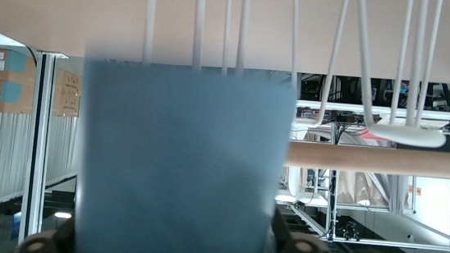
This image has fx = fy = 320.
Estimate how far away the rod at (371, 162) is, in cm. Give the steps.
Actual size: about 1.3 cm
Endpoints: (371, 172), (373, 147)
Apparent size = sqrt((373 - 371)^2 + (172 - 147)^2) = 25 px
Depth = focal length * actual size / apparent size = 320 * 1.3 / 25 = 16.6 cm
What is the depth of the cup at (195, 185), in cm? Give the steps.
Actual size: about 6.3 cm
Endpoints: (78, 175), (276, 193)
Apparent size = sqrt((276 - 78)^2 + (193 - 175)^2) = 199 px
Depth = focal length * actual size / apparent size = 320 * 6.3 / 199 = 10.1 cm
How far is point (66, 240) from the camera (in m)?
0.116
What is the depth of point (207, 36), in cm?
57.4
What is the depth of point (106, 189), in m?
0.095
